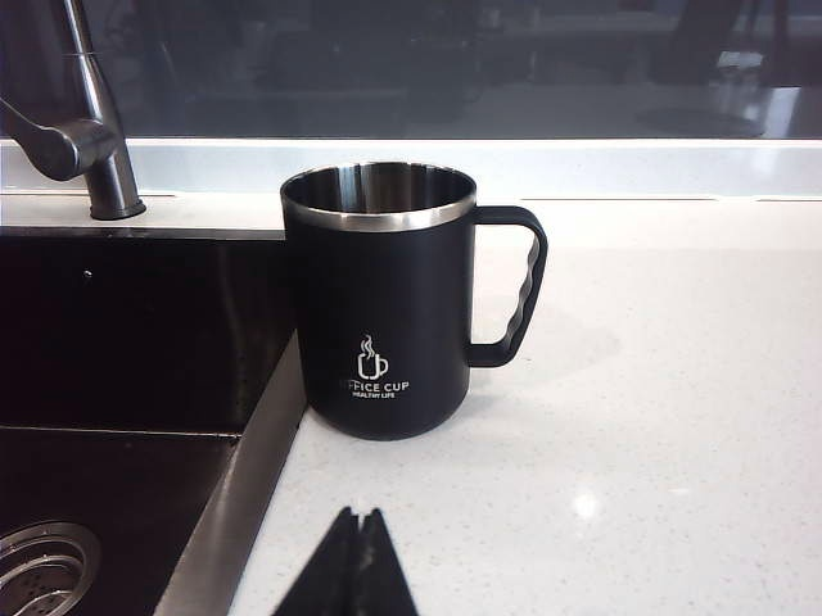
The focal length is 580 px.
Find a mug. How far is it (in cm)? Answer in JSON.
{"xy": [378, 231], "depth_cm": 22.7}
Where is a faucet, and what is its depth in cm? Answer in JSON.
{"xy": [86, 146], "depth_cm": 49.3}
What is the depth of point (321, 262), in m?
0.239
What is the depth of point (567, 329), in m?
0.362
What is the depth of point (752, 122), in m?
0.576
